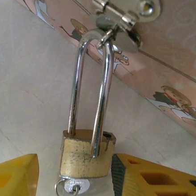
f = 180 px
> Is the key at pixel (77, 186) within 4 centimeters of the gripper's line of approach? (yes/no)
yes
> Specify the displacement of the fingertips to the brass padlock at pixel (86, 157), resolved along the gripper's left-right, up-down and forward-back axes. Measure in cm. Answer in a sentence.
0.6 centimeters to the right, 0.3 centimeters up and 0.1 centimeters forward to get there.
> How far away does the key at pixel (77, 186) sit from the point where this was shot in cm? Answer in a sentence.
The key at pixel (77, 186) sits about 10.2 centimeters away.
